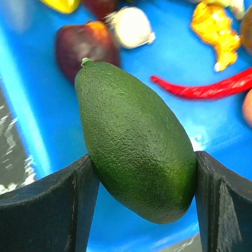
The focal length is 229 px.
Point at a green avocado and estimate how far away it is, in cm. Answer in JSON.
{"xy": [137, 142], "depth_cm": 11.0}
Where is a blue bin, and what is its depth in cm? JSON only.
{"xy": [17, 89], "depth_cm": 17.4}
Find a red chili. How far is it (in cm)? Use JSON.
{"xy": [221, 86], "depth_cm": 28.8}
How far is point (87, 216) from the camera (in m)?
0.11
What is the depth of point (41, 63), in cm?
22.2
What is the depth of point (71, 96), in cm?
26.1
